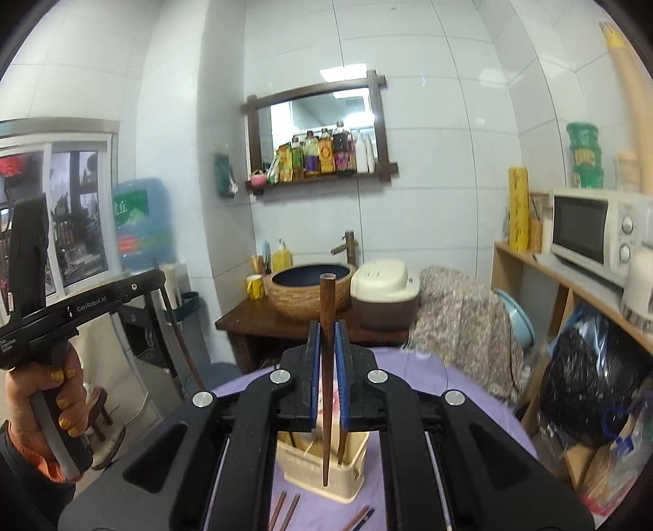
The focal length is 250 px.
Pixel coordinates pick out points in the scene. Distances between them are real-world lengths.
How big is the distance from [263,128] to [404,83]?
0.787 m

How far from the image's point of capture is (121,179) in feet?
2.990

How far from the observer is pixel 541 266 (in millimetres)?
630

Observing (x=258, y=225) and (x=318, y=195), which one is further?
(x=258, y=225)

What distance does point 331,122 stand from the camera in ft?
3.658

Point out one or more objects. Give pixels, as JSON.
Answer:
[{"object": "beige holder", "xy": [323, 469]}, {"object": "table", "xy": [470, 392]}]

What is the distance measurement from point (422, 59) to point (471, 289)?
1.147 meters

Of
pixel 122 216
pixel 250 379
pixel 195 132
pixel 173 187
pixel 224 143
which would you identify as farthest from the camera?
pixel 224 143

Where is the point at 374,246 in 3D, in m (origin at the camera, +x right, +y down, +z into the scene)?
(0.234, -0.086, 1.226)

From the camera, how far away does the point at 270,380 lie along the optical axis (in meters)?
0.074

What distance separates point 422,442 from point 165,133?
1.330 metres

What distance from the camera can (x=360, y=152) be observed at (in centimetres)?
104.1

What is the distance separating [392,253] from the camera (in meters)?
1.214

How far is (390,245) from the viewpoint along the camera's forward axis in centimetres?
120.5

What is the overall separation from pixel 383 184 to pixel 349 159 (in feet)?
0.706

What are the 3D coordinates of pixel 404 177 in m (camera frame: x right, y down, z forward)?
(0.369, -0.409, 1.104)

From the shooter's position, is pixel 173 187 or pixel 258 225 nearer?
pixel 173 187

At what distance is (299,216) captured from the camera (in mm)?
1272
